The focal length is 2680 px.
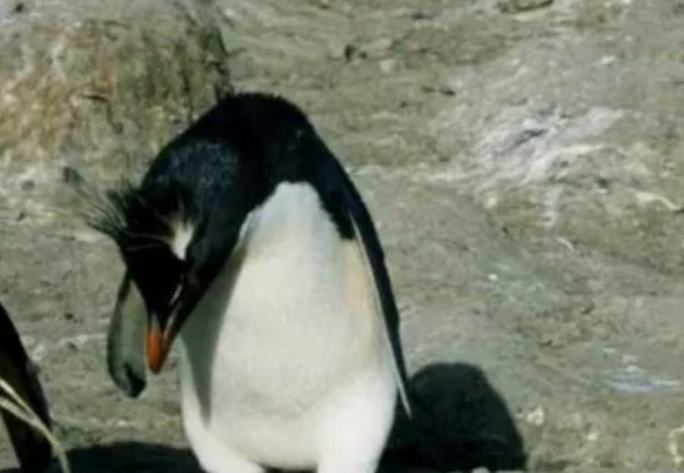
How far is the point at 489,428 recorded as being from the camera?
6445mm

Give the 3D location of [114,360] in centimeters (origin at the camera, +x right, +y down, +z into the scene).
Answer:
(-46, 25, 541)

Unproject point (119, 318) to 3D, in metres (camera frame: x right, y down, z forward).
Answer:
(-0.45, 0.17, 5.38)

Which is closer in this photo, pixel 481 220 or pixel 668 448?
pixel 668 448

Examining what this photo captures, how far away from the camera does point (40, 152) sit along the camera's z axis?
843 centimetres

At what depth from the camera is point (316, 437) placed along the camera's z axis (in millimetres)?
5542

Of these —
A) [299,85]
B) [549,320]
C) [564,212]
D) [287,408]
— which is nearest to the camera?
[287,408]

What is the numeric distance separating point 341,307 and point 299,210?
10.0 inches

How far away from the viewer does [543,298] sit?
749 cm

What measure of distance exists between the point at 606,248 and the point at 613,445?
2012 mm

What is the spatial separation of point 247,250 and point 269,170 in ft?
0.57

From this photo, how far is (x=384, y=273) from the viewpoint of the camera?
5.63m

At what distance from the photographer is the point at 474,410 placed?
255 inches

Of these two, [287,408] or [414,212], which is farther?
[414,212]

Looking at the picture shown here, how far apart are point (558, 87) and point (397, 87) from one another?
3.50ft

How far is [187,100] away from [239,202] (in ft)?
12.1

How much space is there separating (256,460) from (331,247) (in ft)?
1.69

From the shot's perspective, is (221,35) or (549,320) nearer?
(549,320)

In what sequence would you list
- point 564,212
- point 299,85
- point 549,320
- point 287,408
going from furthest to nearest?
point 299,85
point 564,212
point 549,320
point 287,408

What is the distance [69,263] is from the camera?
25.4 ft

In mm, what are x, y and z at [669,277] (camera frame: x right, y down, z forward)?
(978, 123, 8107)

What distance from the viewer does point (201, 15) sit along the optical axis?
939cm

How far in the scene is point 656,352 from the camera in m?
6.87
